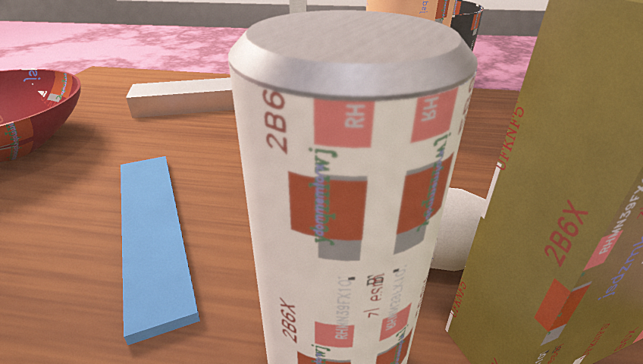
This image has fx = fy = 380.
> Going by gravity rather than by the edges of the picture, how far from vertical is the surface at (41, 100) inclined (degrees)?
46
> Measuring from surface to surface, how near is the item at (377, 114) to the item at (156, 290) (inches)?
1.6
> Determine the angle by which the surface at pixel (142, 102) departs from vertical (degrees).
0
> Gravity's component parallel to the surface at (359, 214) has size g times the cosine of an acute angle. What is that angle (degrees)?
0
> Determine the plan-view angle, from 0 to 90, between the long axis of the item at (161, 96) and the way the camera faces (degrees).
77
